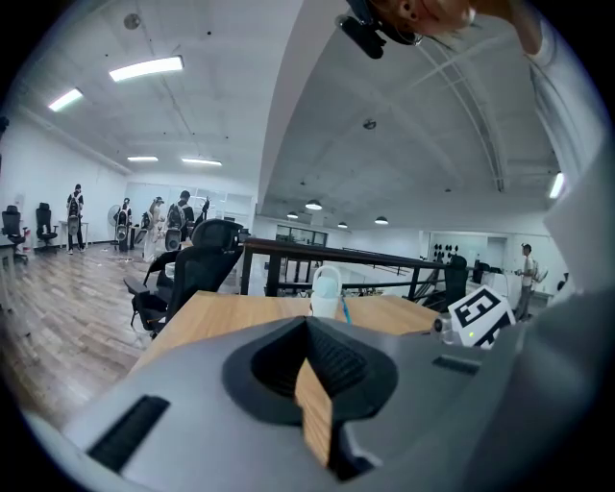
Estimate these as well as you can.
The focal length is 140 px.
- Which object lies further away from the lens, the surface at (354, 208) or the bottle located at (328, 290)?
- the surface at (354, 208)
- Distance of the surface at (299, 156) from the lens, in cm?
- 364.0 cm
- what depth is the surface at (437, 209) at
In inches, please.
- 168.0 in
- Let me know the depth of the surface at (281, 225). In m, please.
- 6.545 m
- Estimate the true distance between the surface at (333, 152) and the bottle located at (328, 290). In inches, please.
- 153.7 in
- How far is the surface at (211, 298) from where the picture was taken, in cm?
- 50.7 cm
